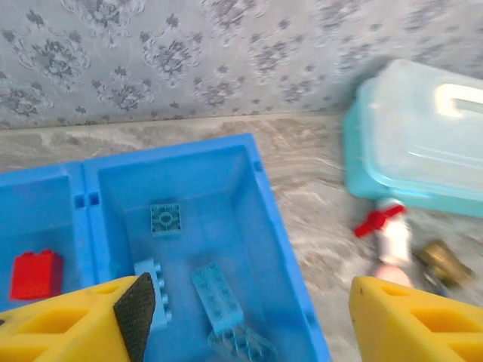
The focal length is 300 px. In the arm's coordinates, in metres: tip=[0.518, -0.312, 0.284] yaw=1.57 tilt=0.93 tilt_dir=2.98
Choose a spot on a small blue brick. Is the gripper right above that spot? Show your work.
Small blue brick: at (220, 303)
Going straight down, the gripper lands at: (198, 319)
Offset right in the image ~ 0.017 m
Offset up in the image ~ 0.013 m
Image right, in the arm's axes = (cos(yaw), sin(yaw)) = (cos(1.57), sin(1.57)) = (0.001, 1.000)
Image up, in the arm's axes = (-sin(yaw), cos(yaw)) = (-1.000, 0.001)
Move = offset right * image right + offset up * image up = 0.017 * (0.001, 1.000) + 0.013 * (-1.000, 0.001) = (-0.013, 0.017) m
Target = tip + move = (0.518, -0.312) + (-0.013, 0.017) = (0.505, -0.295) m
Distance to move = sqrt((-0.013)**2 + 0.017**2) = 0.021 m
Lined up (within 0.02 m)? 0.021 >= 0.02, so no
